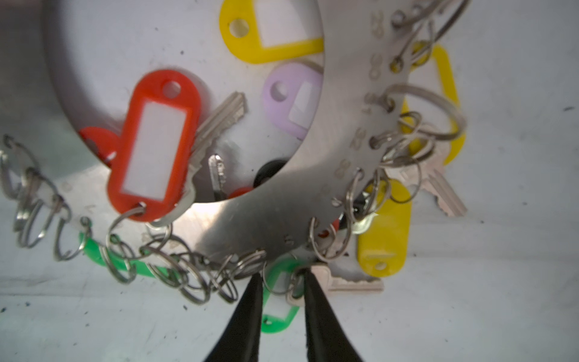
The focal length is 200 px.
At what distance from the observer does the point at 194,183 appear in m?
0.08

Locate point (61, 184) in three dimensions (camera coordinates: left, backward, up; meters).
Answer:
(0.080, -0.074, -0.005)

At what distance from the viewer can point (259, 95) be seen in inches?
3.04

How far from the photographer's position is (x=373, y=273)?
0.10m

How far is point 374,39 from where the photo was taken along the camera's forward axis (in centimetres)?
6.5

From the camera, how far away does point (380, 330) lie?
11.9 centimetres

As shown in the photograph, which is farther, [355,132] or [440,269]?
[440,269]

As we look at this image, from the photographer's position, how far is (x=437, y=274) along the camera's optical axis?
4.30 inches

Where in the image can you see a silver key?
[344, 282]

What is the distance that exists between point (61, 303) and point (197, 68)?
0.13 m

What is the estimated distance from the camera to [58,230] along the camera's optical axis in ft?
0.29

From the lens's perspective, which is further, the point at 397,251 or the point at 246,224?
the point at 397,251

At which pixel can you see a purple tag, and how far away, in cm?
(290, 97), 7.7 cm

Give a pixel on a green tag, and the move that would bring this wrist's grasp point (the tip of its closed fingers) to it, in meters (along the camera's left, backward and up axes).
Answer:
(279, 313), offset (0.000, -0.016, -0.023)

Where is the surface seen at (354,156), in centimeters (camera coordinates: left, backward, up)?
(-2.6, -7.1, 0.5)

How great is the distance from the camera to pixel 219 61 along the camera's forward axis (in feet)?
0.24

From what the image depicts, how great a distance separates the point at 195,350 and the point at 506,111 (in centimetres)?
18.9

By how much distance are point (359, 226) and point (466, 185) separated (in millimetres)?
53

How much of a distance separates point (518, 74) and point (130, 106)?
147mm
